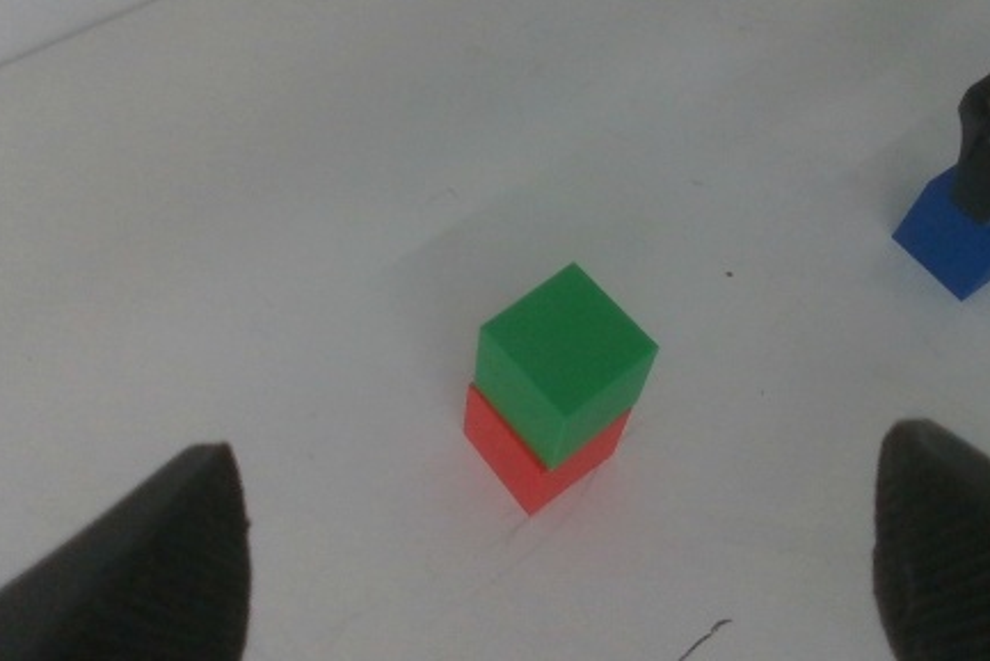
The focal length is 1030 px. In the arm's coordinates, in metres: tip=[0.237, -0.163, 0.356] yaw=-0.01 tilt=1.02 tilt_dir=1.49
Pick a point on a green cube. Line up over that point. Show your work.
Green cube: pixel (568, 353)
Where the gripper would land: below the image
Error right in the image ≈ 0.032 m
Error up in the image ≈ 0.158 m
Image right, in the arm's axes = (cos(yaw), sin(yaw)) = (cos(-0.01), sin(-0.01)) = (1.000, -0.010)
Image up, in the arm's axes = (-sin(yaw), cos(yaw)) = (0.010, 1.000)
Move = error right · image right + error up · image up = 0.032 · (1.000, -0.010) + 0.158 · (0.010, 1.000) = (0.034, 0.158) m
New position = tip + move = (0.237, -0.163) + (0.034, 0.158) = (0.271, -0.005) m
Length of the move = √(0.034² + 0.158²) = 0.162 m
Lined up already (within 0.02 m)? 0.162 ≥ 0.02, so no
